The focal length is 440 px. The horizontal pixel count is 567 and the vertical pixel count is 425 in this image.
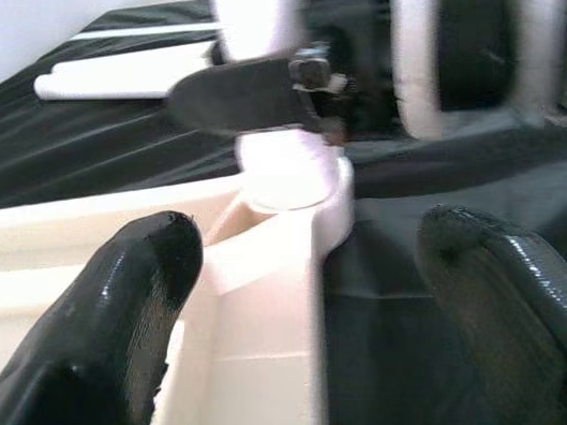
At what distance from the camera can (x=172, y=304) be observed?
8.2 centimetres

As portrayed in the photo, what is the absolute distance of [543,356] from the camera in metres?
0.061

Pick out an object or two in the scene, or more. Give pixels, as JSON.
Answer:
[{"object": "corner socket", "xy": [292, 174]}]

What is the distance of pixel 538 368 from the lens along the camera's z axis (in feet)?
0.205

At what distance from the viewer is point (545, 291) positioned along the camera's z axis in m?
0.063

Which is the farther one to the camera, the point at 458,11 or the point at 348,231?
the point at 348,231

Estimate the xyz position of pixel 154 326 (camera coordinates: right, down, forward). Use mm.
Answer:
(-22, 19, 72)

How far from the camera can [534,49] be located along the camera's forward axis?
120mm

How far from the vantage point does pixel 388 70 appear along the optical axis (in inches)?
5.15

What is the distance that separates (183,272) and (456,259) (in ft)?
0.175

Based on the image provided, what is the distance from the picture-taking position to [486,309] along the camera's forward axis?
0.075 metres

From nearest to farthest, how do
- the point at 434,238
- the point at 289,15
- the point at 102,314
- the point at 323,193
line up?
1. the point at 102,314
2. the point at 434,238
3. the point at 289,15
4. the point at 323,193

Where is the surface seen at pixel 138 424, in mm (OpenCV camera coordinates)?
(-23, 33, 68)

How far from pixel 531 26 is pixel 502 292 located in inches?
3.43

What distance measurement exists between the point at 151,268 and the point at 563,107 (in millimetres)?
124

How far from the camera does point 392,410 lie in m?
0.176

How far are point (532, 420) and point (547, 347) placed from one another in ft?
0.043

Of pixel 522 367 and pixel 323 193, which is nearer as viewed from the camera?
pixel 522 367
